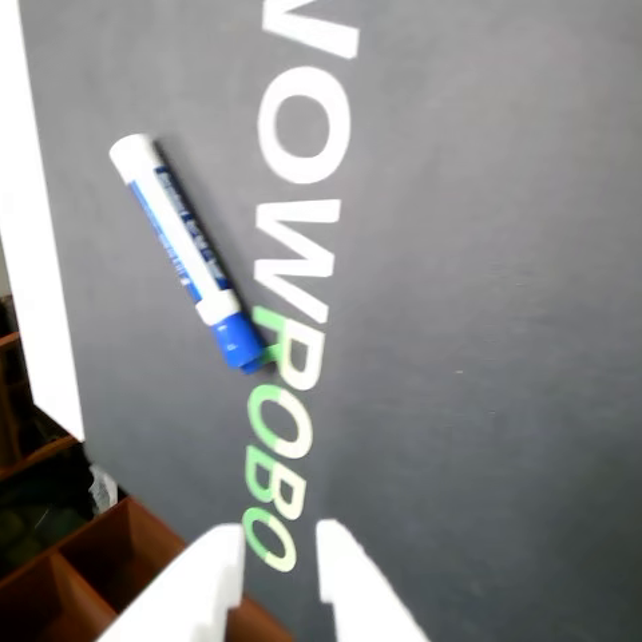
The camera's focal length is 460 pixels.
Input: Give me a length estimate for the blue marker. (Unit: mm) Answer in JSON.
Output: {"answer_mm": 119}
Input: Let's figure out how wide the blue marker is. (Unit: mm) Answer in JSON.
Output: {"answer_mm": 20}
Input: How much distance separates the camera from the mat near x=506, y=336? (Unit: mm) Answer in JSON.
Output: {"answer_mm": 148}
